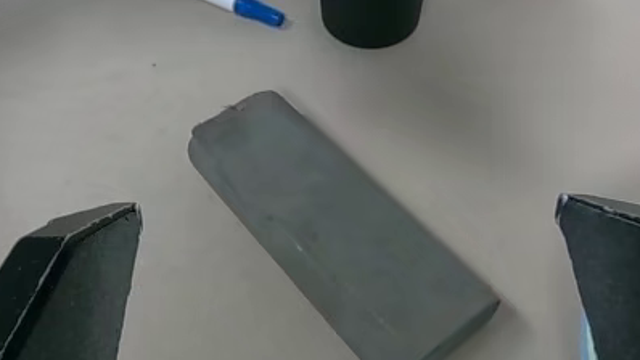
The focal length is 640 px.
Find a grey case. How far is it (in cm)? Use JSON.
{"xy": [397, 294], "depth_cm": 25.1}
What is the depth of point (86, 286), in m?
0.081
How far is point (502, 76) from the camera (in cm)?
35.4
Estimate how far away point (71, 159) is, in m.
0.340
